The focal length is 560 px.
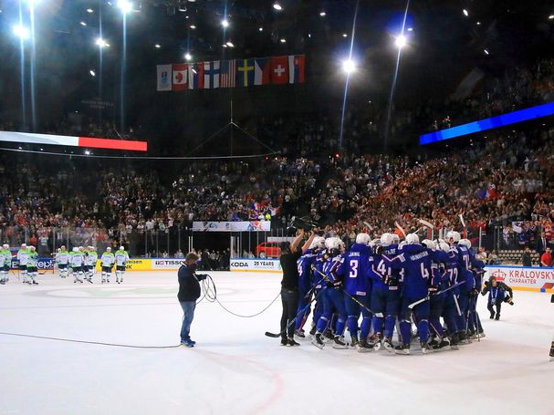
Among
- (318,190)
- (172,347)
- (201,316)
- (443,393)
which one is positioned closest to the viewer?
(443,393)

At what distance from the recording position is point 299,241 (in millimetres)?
8744

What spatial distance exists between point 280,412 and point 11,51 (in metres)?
33.3

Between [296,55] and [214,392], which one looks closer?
[214,392]

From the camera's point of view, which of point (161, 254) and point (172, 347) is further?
point (161, 254)

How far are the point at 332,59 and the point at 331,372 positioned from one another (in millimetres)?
30167

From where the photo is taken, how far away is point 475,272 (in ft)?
32.5

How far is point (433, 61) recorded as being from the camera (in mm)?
32762

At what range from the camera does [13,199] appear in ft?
107

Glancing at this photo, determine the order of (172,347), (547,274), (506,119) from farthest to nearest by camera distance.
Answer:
(506,119)
(547,274)
(172,347)

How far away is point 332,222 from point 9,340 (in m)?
22.3

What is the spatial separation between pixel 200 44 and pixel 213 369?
2778cm

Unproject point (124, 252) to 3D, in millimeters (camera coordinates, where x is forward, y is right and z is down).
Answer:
(22902, -6164, 1810)

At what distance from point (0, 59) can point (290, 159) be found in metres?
18.0

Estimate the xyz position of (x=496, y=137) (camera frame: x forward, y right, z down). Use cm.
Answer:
(2871, 1128, -362)

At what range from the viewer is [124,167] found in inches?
1485

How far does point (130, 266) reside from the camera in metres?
31.1

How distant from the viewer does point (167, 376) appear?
668cm

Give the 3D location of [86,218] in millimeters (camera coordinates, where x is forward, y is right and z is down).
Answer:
(33620, -11307, 650)

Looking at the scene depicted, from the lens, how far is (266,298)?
650 inches

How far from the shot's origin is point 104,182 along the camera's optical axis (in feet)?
119

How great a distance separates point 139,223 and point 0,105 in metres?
11.6

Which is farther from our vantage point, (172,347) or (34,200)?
(34,200)
